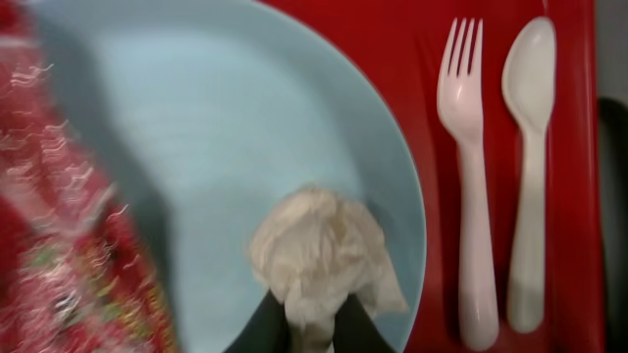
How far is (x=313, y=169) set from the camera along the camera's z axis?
0.433 feet

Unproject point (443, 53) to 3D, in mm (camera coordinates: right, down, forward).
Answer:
(60, -58, 149)

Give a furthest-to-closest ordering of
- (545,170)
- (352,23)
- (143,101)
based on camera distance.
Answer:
(545,170) → (352,23) → (143,101)

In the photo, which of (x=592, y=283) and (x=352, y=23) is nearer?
(x=352, y=23)

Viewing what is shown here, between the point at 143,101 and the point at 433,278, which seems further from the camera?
the point at 433,278

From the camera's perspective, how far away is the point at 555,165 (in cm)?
16.6

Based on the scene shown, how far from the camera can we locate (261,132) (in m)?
0.127

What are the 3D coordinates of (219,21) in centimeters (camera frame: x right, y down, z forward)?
(-3.4, -5.5, 11.2)

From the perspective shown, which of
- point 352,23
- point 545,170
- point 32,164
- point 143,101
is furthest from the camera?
point 545,170

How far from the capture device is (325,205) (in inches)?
3.97

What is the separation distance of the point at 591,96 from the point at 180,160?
197 mm

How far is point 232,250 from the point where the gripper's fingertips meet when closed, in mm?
43

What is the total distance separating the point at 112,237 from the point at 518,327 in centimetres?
18.6

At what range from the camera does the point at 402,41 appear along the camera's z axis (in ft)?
0.474

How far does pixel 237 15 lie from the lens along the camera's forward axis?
0.111m

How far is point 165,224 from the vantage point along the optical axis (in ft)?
0.388

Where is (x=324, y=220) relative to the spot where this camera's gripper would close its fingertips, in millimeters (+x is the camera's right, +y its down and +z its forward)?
(4, -21, 2)

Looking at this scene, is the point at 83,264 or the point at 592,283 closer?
the point at 83,264

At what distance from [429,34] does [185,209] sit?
132 millimetres

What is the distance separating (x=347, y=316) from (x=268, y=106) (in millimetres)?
86

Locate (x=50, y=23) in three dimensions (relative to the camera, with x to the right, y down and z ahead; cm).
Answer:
(-8.2, -4.8, 9.7)

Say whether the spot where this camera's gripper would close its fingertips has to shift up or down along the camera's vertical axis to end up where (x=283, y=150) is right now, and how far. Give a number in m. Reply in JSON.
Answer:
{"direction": "up", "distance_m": 0.045}

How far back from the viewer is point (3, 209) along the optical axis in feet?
0.305

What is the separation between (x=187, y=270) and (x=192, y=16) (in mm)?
92

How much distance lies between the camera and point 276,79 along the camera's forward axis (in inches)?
4.85

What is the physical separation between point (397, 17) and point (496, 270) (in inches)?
5.19

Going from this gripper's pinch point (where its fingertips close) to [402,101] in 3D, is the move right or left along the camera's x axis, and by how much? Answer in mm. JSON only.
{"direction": "right", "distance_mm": 41}
